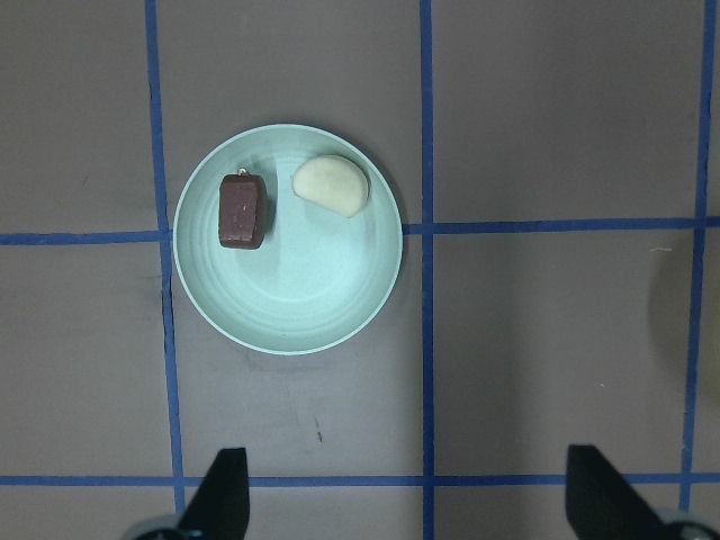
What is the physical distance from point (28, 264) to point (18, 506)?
244mm

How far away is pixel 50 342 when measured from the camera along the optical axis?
495 millimetres

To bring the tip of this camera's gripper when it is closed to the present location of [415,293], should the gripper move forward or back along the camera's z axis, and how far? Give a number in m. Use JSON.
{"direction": "forward", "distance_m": 0.318}

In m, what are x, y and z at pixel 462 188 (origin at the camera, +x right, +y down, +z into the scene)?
(0.088, -0.072, 0.467)

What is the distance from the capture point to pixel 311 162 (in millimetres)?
433

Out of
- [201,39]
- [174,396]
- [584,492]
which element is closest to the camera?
[584,492]

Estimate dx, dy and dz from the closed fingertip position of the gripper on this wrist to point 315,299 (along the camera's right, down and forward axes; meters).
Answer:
(-0.057, -0.030, 0.318)

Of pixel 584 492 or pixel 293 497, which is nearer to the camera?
pixel 584 492

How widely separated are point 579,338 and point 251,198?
31.9 centimetres

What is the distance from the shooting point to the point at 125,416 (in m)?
0.50

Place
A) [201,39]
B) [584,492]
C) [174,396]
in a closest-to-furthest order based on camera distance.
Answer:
1. [584,492]
2. [201,39]
3. [174,396]

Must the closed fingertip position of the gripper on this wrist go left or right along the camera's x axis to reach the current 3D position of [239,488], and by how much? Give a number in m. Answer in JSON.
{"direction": "left", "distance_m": 0.045}

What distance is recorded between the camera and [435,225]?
471 millimetres

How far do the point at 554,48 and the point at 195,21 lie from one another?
0.32 metres

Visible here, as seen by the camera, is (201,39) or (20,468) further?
(20,468)

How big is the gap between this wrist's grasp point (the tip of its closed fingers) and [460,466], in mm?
367

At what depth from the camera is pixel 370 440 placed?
1.624ft

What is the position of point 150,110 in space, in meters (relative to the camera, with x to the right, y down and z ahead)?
(-0.194, -0.143, 0.469)

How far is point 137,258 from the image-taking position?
1.585 ft

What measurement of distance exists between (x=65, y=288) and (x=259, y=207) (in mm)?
212

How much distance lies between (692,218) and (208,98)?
44.6 cm

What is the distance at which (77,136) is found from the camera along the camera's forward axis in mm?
473

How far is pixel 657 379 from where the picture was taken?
48.0 cm

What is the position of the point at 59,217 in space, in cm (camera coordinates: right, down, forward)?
(-28.4, -4.8, 48.2)

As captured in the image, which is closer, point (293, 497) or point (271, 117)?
point (271, 117)

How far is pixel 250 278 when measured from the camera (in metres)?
0.48

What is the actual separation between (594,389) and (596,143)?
22.5 centimetres
